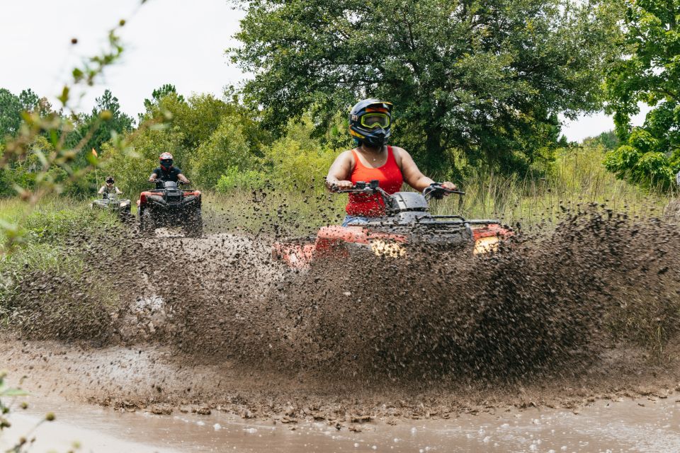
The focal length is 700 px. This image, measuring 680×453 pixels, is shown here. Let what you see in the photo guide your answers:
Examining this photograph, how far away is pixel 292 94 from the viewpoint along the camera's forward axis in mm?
22156

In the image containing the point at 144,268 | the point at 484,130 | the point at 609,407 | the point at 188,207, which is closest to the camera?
the point at 609,407

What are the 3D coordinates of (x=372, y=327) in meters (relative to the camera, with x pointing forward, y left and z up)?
(5.30, -0.25, -0.77)

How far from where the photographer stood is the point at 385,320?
17.3ft

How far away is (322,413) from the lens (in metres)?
4.88

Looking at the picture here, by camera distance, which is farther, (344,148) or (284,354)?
(344,148)

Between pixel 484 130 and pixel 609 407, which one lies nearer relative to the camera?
pixel 609 407

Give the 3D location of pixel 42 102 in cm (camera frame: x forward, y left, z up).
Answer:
(146, 62, 26)

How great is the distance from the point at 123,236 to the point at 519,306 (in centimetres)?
482

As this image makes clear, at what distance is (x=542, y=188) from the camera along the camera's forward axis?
540 inches

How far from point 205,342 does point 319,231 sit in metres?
1.44

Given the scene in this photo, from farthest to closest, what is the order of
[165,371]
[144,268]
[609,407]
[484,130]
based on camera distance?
1. [484,130]
2. [144,268]
3. [165,371]
4. [609,407]

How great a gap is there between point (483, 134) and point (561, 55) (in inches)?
127

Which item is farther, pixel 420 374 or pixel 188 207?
pixel 188 207

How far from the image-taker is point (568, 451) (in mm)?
4090

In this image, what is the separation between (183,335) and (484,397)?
9.05 ft

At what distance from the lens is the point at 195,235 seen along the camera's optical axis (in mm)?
15078

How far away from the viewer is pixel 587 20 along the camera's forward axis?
20562 mm

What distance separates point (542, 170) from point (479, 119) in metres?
3.11

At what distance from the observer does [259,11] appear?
22.8 metres

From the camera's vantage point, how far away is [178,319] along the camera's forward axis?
6.48m

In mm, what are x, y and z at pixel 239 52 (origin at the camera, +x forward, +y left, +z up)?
(22828, 3284, 5722)

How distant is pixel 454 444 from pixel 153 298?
4589mm
